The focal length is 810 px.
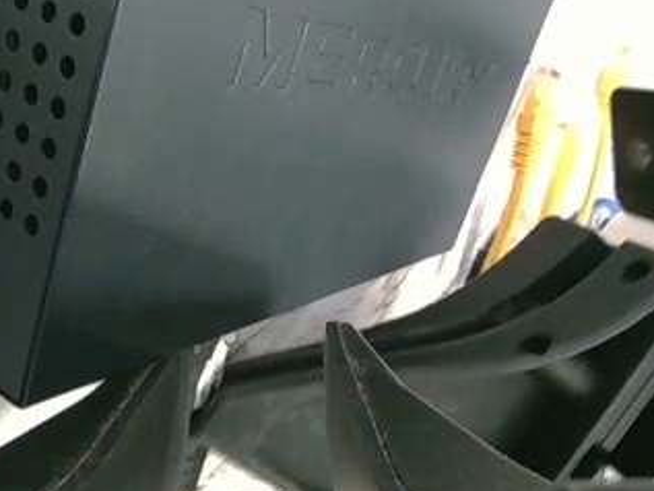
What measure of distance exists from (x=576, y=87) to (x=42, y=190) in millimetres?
339

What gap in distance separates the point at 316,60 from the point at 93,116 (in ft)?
0.15

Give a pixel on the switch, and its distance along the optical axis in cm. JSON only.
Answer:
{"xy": [277, 34], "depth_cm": 11.4}

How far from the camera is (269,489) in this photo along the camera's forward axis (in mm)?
276

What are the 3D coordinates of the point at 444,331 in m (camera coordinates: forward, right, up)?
(0.211, 0.030, -0.022)

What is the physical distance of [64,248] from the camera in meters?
0.10

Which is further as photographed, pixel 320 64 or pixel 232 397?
pixel 232 397

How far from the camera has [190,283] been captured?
0.406 feet

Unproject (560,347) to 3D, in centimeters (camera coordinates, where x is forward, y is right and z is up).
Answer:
(19.3, 5.4, -2.4)

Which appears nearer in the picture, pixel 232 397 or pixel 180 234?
pixel 180 234

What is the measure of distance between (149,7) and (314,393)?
0.374 ft

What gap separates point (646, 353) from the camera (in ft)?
0.65

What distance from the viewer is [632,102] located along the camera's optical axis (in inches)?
9.46

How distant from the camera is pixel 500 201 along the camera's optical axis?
363mm

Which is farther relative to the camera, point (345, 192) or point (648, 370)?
point (648, 370)

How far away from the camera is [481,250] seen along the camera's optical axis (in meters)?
0.37

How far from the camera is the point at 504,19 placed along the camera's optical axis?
0.18 metres

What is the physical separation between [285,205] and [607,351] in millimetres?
106
